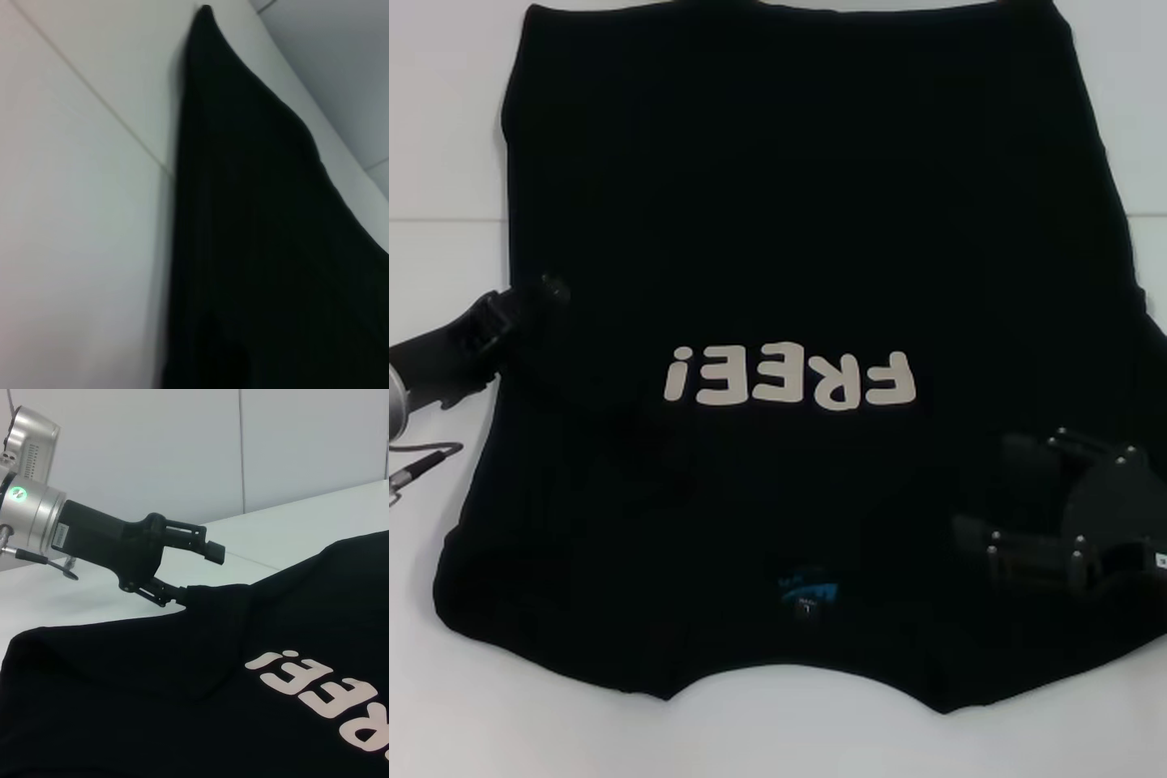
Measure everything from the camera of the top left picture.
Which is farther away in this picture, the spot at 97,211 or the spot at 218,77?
The spot at 218,77.
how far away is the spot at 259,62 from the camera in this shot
Roughly 67.8 centimetres.
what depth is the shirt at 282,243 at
Roughly 39.6 centimetres.
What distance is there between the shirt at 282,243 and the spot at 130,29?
Roughly 20.3 centimetres.
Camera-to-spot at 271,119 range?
Roughly 52.7 centimetres.
